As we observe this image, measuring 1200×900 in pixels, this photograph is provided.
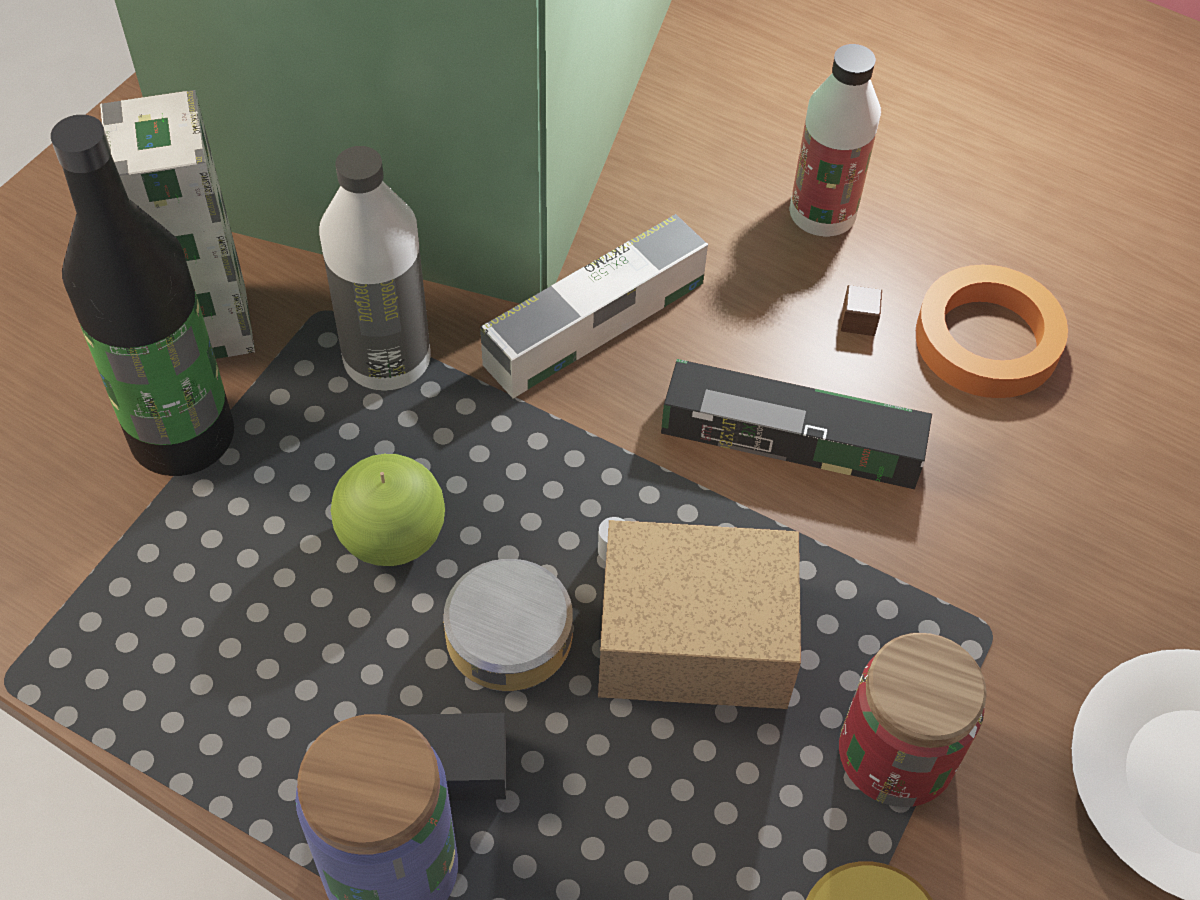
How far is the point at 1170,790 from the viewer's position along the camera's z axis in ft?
3.294

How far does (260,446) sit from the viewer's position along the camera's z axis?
1139 mm

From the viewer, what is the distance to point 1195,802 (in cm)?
100.0

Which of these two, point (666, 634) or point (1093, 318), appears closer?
point (666, 634)

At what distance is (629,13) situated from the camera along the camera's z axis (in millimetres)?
1246

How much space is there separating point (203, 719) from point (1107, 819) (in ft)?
1.900

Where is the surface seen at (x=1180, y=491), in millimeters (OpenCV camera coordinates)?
(421, 30, 1137)

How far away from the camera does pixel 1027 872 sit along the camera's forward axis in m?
0.976

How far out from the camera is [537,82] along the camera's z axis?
1.024m

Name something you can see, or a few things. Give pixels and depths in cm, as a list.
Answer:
- jar [912,719]: 91.6 cm

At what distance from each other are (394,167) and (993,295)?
47.2cm

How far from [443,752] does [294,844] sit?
109mm

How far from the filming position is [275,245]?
1247 mm

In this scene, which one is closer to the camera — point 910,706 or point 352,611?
point 910,706

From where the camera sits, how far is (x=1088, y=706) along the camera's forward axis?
102.2cm

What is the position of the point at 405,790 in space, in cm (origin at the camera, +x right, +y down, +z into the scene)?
(-10.4, 18.3, 84.1)

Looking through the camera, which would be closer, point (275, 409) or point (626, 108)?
point (275, 409)

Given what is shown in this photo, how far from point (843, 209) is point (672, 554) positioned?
0.373m
